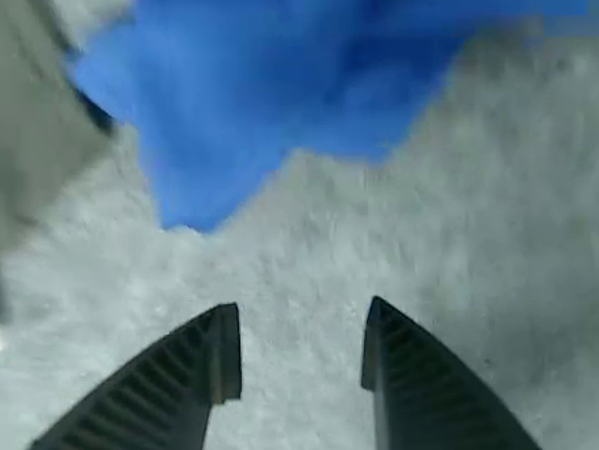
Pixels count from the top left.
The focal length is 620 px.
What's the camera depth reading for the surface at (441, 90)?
around 180 millimeters
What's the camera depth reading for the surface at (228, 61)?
around 167 millimeters
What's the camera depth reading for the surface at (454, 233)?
around 201 millimeters
